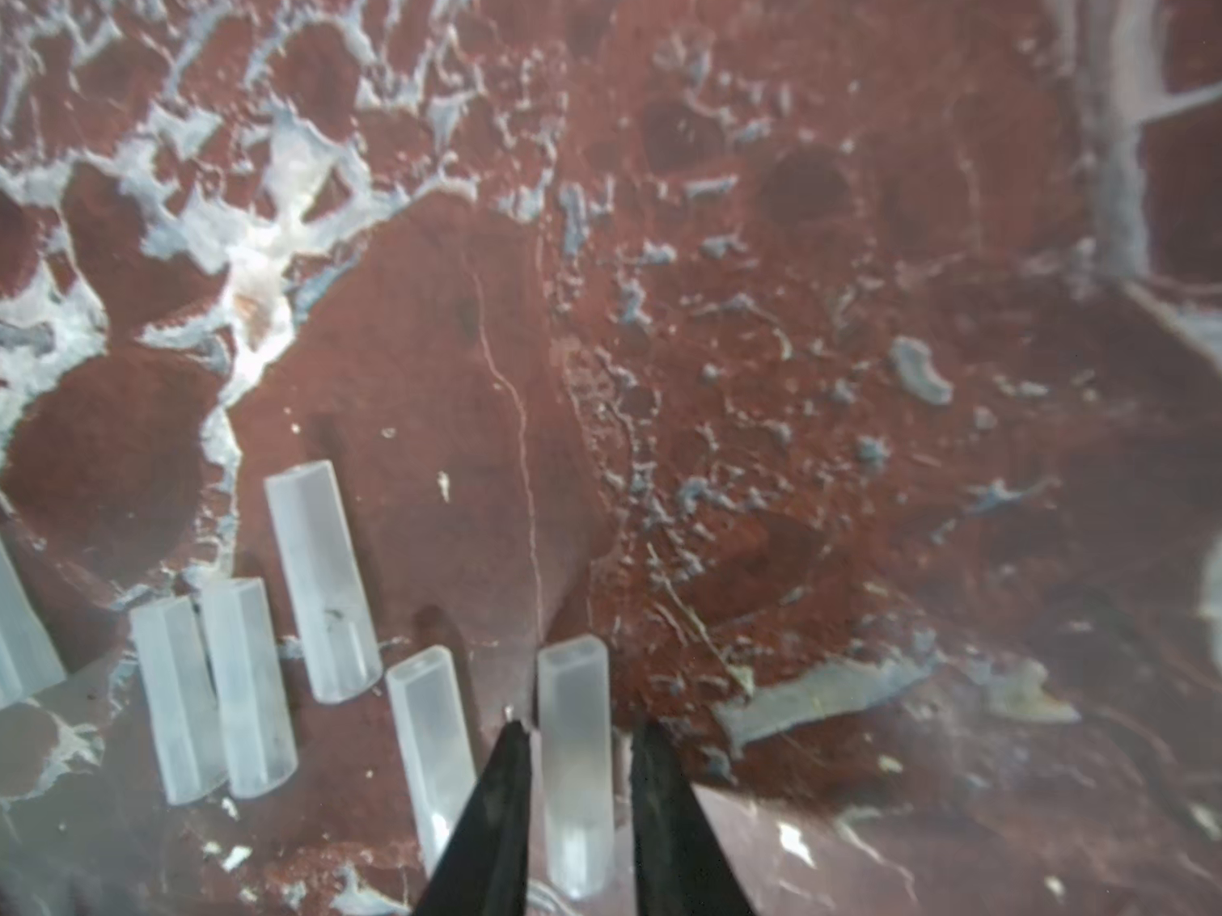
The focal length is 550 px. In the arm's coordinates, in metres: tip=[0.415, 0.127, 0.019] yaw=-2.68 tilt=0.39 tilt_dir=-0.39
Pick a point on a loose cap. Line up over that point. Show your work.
Loose cap: at (572, 769)
Where the gripper would land: (580, 750)
Error right in the picture: about -0.001 m
Error up in the picture: about -0.002 m
Picture right, in the arm's axes = (cos(yaw), sin(yaw)) = (cos(-2.68), sin(-2.68)) = (-0.895, -0.445)
Picture up, in the arm's axes = (-sin(yaw), cos(yaw)) = (0.445, -0.895)
Move = error right * picture right + error up * picture up = -0.001 * (-0.895, -0.445) + (-0.002) * (0.445, -0.895) = (0.000, 0.002) m
Target = tip + move = (0.415, 0.127) + (0.000, 0.002) = (0.415, 0.129) m
Length of the move = sqrt(0.000^2 + 0.002^2) = 0.002 m
Lined up already (within 0.02 m)? 0.002 < 0.02, so yes
